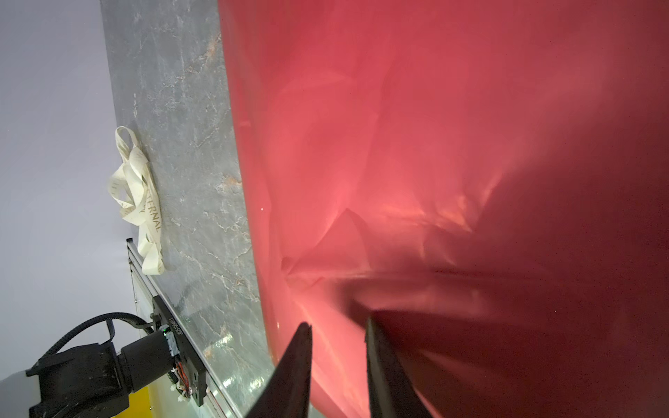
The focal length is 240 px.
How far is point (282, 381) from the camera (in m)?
0.06
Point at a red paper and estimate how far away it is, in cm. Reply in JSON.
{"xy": [454, 147], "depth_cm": 6.5}
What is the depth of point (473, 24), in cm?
5.9
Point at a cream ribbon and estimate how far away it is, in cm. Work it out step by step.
Pixel: (131, 179)
Edge pixels: (115, 131), (156, 274)
Size in pixels = sqrt((156 - 115)**2 + (274 - 131)**2) = 149 px
Physical size ~ 22.1 cm
Depth = focal length * physical size / size in pixels = 240 * 22.1 / 149 = 35.6 cm
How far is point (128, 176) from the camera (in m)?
0.37
